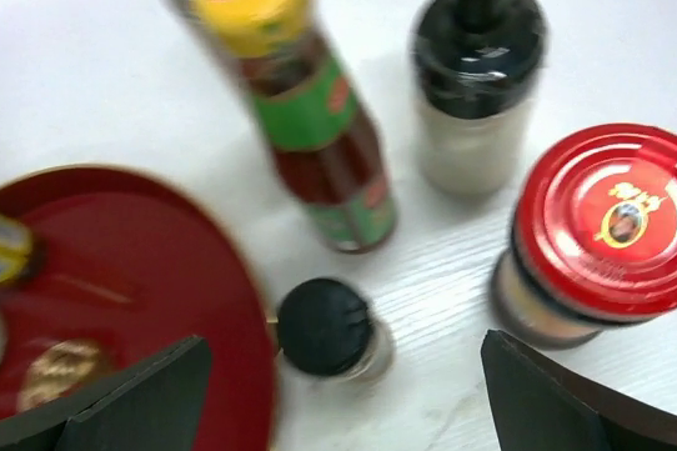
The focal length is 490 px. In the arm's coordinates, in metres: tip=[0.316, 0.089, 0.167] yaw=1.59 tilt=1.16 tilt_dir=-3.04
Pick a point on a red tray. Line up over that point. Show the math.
Red tray: at (113, 224)
Where the gripper would land: (402, 382)
Offset right in the picture ≈ -0.197 m
Offset up in the picture ≈ 0.113 m
Picture right, in the arm's axes = (cos(yaw), sin(yaw)) = (cos(1.59), sin(1.59)) = (-0.019, 1.000)
Picture up, in the arm's axes = (-sin(yaw), cos(yaw)) = (-1.000, -0.019)
Move = offset right × picture right + offset up × picture up = -0.197 × (-0.019, 1.000) + 0.113 × (-1.000, -0.019) = (-0.109, -0.199) m
New position = tip + move = (0.316, 0.089) + (-0.109, -0.199) = (0.207, -0.110) m
Length of the move = √((-0.109)² + (-0.199)²) = 0.227 m
Lined up before moving (within 0.02 m)? 0.227 ≥ 0.02, so no
